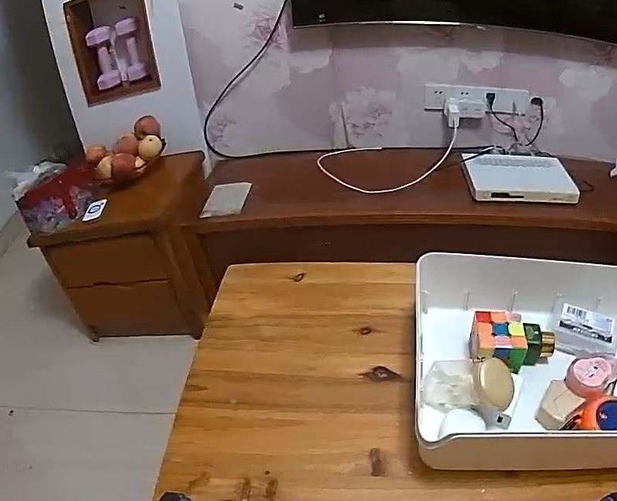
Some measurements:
Operator: Find the tan disc. Give the pixel, then the depth in meters. Don't guess: give "null" if it isn't shown.
Robot: x=493, y=380, 0.42 m
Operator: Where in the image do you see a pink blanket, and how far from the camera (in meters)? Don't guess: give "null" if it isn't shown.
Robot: null
Operator: At which pixel can you see an orange tape measure, and how far away, in meters? Don't guess: give "null" if it isn't shown.
Robot: x=616, y=415, 0.39 m
Operator: Point to the colour cube, then give the depth in meters. Don't guess: give "null" if it isn't shown.
Robot: x=497, y=340, 0.47 m
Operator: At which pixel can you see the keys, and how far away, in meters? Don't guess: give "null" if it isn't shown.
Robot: null
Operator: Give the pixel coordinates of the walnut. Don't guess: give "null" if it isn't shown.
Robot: null
